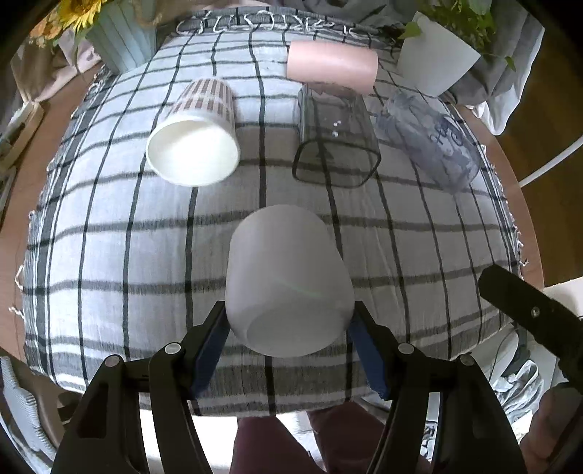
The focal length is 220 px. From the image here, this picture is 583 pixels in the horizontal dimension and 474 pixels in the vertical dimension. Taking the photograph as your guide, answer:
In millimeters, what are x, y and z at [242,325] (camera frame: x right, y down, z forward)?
(-20, 33, 90)

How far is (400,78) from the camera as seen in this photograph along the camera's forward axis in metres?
0.29

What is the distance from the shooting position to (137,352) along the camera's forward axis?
0.13m

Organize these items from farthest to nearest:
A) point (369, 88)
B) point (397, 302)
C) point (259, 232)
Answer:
point (369, 88) → point (397, 302) → point (259, 232)

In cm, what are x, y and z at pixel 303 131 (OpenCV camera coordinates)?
(1.1, -8.4, 14.7)

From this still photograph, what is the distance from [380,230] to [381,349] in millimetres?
134

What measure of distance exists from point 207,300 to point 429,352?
0.664 feet

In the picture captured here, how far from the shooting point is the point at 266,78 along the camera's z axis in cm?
23.0

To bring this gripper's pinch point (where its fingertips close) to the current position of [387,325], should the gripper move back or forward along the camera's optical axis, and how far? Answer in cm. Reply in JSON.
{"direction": "forward", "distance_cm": 3.6}

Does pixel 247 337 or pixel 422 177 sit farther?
pixel 422 177

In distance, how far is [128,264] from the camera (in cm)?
15.0

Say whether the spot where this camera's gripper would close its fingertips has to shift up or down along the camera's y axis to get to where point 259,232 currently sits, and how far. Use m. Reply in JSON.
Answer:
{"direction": "up", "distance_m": 0.042}

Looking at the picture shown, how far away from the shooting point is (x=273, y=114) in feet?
0.69

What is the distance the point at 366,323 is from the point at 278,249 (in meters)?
0.05

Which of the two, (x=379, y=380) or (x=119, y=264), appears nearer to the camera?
(x=379, y=380)

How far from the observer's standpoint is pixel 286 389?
144mm

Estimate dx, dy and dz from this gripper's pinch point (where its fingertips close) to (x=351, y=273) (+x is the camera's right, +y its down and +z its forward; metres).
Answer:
(0.051, -0.014, 0.044)

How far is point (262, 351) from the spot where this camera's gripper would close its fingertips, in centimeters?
3.7

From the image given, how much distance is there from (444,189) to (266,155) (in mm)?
201

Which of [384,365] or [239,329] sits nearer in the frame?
[384,365]

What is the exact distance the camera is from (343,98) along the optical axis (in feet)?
0.53

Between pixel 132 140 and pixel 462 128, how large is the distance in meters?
0.52

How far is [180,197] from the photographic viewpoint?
172 millimetres

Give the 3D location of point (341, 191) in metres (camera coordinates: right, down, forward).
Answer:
(0.047, -0.051, 0.195)

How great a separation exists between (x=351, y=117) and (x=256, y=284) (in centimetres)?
14.9

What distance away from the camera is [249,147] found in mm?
194

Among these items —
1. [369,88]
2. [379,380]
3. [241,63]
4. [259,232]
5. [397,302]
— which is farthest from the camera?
[241,63]
